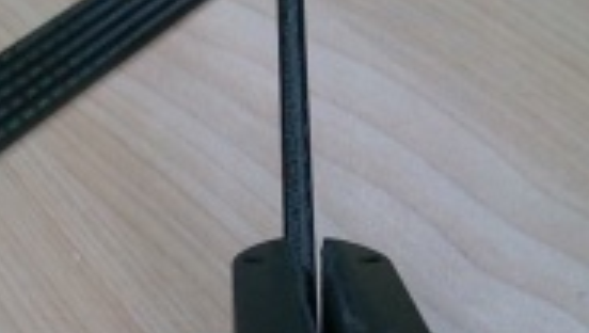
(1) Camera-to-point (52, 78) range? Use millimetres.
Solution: I'd estimate 191 mm.
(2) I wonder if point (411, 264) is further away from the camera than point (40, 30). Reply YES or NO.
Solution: NO.
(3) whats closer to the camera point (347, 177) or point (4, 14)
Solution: Point (347, 177).
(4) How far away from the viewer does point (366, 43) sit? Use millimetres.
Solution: Around 201 mm.
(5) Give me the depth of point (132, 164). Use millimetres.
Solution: It's roughly 180 mm from the lens.
